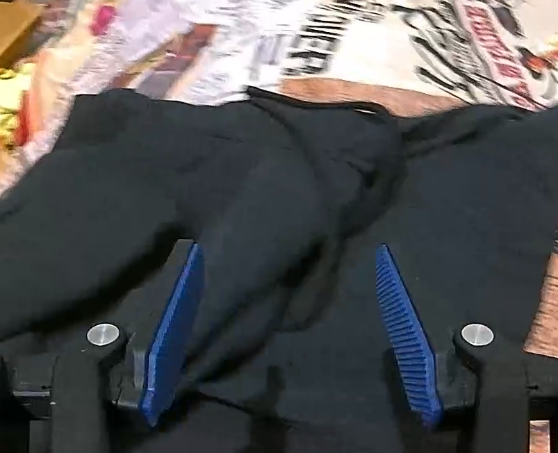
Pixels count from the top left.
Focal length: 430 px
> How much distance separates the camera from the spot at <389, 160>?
0.263 m
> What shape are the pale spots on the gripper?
Round, like small discs.
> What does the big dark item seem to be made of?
It seems to be made of soft, dark fabric.
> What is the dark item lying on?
It is lying on a colourful patterned surface with bold dark, letter-like markings.
